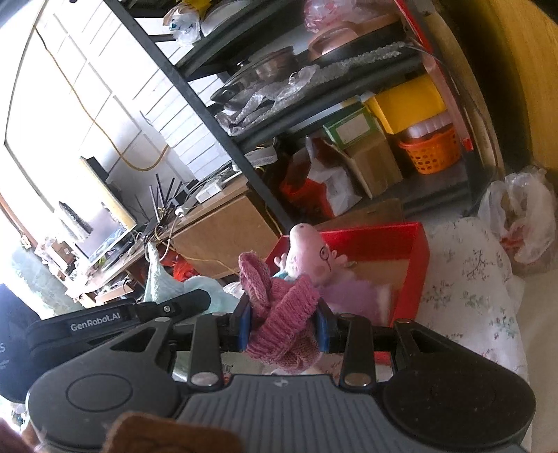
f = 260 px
Prompt: How far from the camera would you say the point at (x=475, y=277) is, in inches? Just the number.
Response: 10.9

Prompt: which is nearer, the point at (x=276, y=283) or the point at (x=125, y=67)
Response: point at (x=276, y=283)

Prompt: Is it the point at (x=259, y=214) or the point at (x=385, y=126) that's farther from the camera?
Response: point at (x=259, y=214)

Prompt: Let me know the depth of the point at (x=129, y=204). Use inches. Just the number.
Response: 48.6

Prompt: please estimate depth for the point at (x=101, y=215)
Use inches. Just the number.
Response: 50.4

